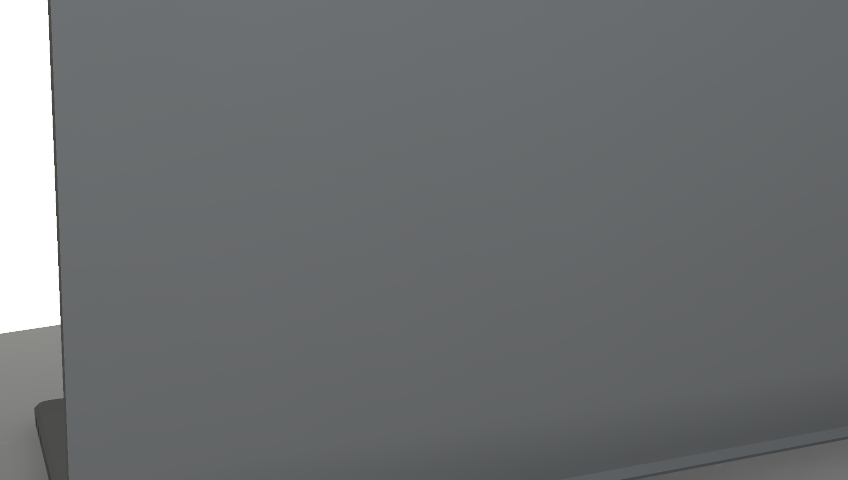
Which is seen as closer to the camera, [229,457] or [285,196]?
[285,196]

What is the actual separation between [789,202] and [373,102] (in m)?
0.17

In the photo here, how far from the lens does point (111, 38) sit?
267mm

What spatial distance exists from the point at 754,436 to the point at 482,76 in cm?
23.8

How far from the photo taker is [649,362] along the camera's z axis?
0.41 meters

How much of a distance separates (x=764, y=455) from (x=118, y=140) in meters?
0.32

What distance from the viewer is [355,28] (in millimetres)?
288

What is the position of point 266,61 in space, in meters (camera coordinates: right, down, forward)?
(-0.040, -0.046, 0.285)

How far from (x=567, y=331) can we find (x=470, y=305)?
0.144 ft

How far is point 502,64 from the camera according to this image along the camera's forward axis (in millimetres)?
312

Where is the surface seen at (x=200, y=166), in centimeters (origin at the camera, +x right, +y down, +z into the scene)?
(-6.0, -2.0, 29.6)

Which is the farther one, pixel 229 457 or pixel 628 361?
pixel 628 361

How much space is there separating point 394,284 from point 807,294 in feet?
0.57

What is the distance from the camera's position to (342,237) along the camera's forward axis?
0.33m

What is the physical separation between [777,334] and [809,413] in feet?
0.20

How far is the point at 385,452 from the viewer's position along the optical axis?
1.281 feet

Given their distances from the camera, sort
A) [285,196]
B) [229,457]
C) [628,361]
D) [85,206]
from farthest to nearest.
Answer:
[628,361]
[229,457]
[285,196]
[85,206]

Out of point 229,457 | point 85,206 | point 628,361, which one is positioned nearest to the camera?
point 85,206

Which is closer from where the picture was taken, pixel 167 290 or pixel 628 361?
pixel 167 290

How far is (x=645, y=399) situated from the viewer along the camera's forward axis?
1.400ft

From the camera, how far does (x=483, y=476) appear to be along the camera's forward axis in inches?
16.48

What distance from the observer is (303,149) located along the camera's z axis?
0.999 feet

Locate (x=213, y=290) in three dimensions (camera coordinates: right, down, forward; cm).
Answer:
(-6.1, 1.5, 32.2)
